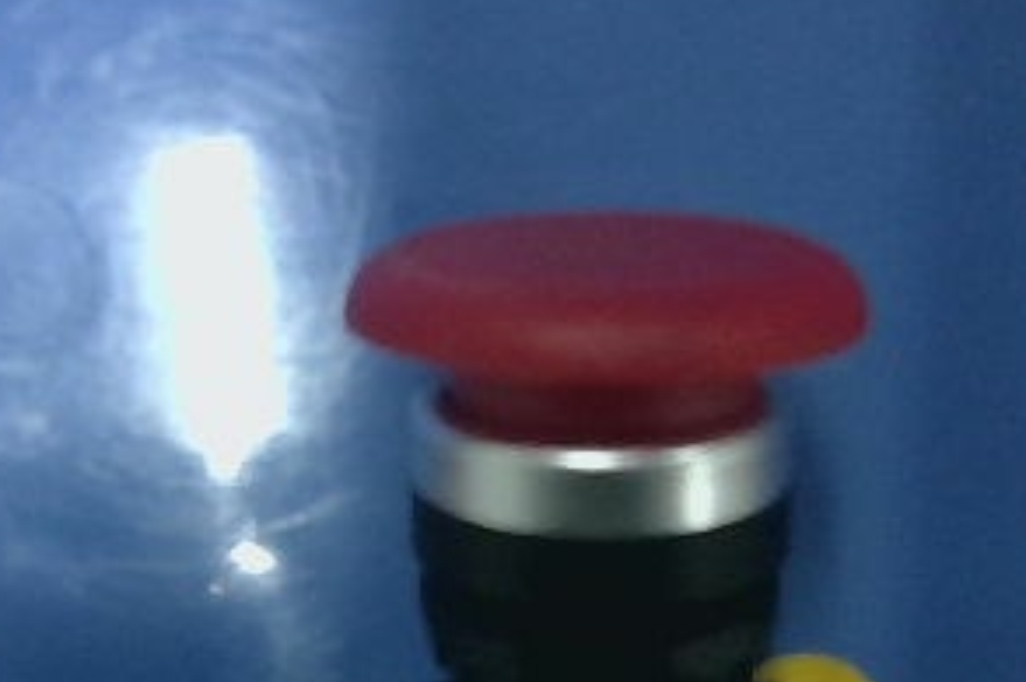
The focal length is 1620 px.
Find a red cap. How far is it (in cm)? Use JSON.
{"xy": [576, 323], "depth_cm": 11.8}
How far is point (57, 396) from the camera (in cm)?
14.8
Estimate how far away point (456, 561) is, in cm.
12.8
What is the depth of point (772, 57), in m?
0.139
